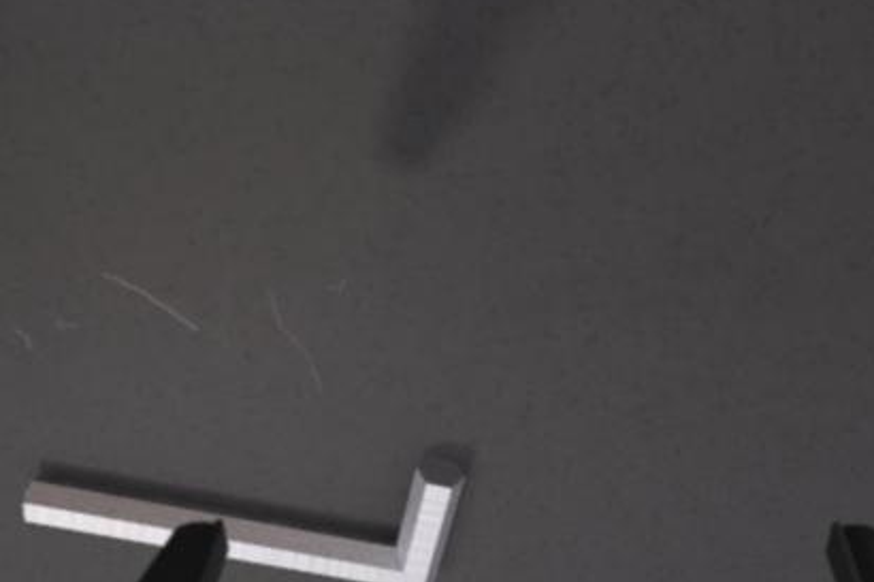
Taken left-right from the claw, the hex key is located 4.8 centimetres to the left.
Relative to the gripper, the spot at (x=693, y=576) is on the right.
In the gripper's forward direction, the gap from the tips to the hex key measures 4.7 centimetres.
